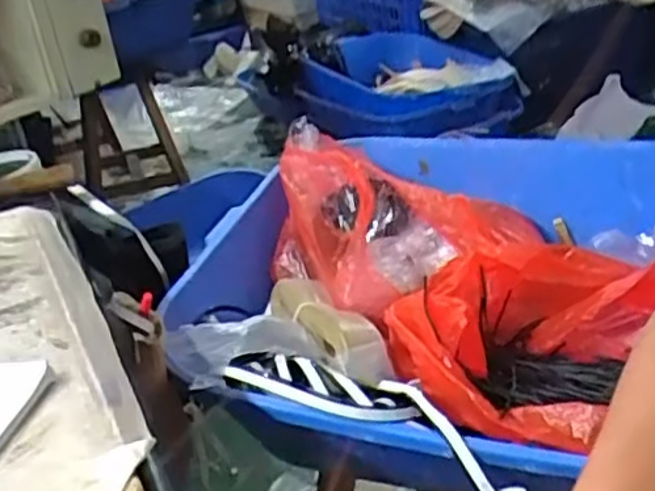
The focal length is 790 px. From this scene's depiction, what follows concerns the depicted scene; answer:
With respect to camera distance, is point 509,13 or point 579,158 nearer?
point 579,158

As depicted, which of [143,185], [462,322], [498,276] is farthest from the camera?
[143,185]

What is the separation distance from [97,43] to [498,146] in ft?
1.925

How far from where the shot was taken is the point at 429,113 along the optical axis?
6.718 ft

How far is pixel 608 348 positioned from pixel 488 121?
4.714 ft

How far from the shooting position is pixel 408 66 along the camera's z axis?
2.380 m

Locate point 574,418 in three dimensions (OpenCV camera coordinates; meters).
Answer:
(0.196, 0.137, 0.613)

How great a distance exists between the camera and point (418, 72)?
7.678ft

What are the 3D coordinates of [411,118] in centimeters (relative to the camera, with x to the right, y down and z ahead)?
(21.6, -32.6, 200.9)

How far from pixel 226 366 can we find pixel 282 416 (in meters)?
0.064

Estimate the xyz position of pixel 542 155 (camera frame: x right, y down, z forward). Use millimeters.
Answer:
(275, -115, 991)

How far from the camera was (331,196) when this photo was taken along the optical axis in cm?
92.1

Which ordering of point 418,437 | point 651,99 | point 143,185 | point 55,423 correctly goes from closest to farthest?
point 55,423 → point 418,437 → point 143,185 → point 651,99

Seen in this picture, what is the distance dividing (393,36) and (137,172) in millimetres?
924

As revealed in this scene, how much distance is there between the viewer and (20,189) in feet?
2.521

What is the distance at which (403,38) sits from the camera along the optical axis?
2.474m

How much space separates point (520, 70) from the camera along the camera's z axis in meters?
2.224

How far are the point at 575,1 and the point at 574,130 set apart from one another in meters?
0.389

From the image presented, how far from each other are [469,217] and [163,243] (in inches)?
13.17

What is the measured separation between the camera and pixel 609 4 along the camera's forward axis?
7.950 ft

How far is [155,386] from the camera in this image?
0.640m

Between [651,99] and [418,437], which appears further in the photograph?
[651,99]
